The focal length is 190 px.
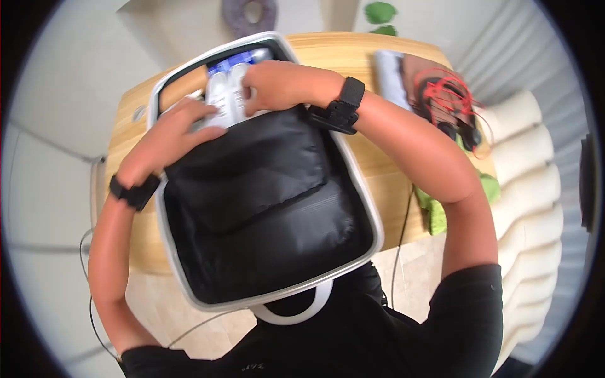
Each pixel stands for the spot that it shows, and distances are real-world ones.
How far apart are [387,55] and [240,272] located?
0.59m

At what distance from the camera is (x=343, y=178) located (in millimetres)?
337

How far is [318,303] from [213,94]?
433 mm

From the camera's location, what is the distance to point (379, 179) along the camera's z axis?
0.35 meters

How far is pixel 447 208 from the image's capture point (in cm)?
20.5

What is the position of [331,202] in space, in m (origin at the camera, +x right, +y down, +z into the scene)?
(0.058, 0.034, 0.331)

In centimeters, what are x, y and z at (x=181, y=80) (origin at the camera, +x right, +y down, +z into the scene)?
(-25.5, -22.5, 32.6)

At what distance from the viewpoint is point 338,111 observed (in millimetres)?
196

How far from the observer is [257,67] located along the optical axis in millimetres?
216

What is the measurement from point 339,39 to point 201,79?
1.274 ft

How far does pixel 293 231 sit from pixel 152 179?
0.830 ft

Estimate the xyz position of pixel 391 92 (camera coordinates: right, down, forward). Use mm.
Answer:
(207, -200, 359)

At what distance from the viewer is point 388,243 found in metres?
0.32

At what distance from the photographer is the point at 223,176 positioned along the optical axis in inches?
12.09

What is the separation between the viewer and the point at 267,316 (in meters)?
0.26

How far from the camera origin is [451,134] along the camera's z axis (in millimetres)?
276
